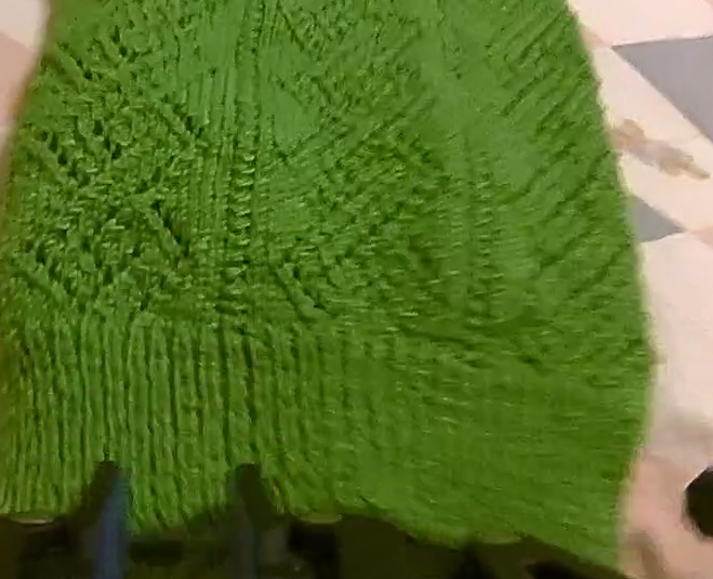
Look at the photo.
- Looking at this photo, is the spot at (x=430, y=413) farther from the camera than the spot at (x=632, y=340)? Answer yes or no.
- no
- the depth at the spot at (x=572, y=71)? A rough figure will do. Spell it out.
- thirty centimetres
- How far off is the spot at (x=479, y=259) from whoever took this picture? A rough figure will do. Spell it out.
- twenty-two centimetres
- Depth ordering question: the spot at (x=634, y=71) in front of the spot at (x=492, y=273) relative to the camera? Answer yes or no.
- no
- 30 centimetres — is the spot at (x=622, y=504) closer than that to the camera? Answer yes or no.
- yes
